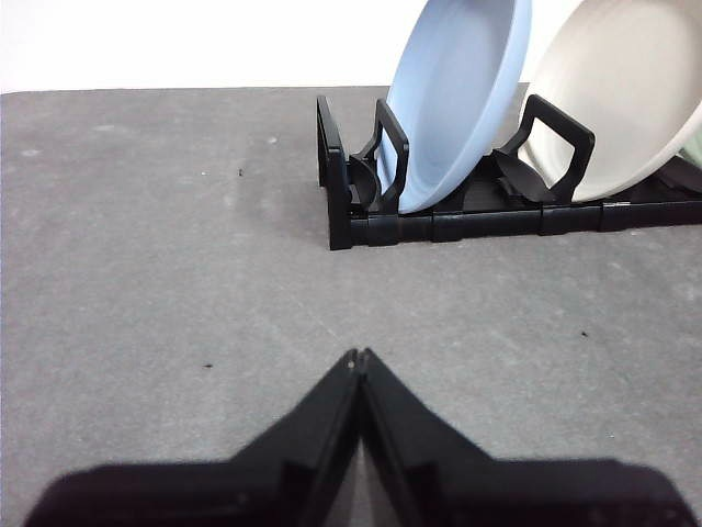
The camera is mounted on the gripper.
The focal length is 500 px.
Own-frame vertical gripper shift toward the plate at (456, 76)	up
the rack at (502, 198) forward separation from the fingertips along the gripper's pointing direction	0.32 m
left or right from the jaws to the plate at (456, 76)	right
